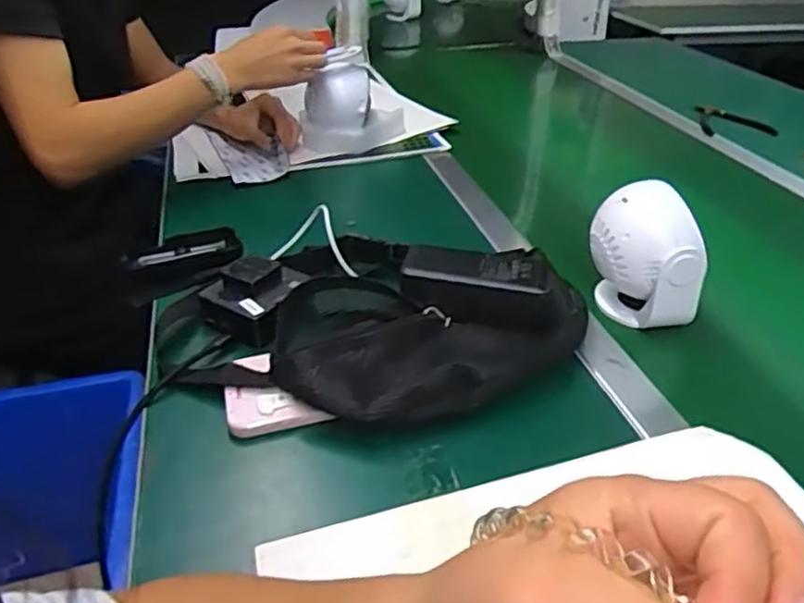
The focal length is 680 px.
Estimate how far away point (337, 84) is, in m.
0.92
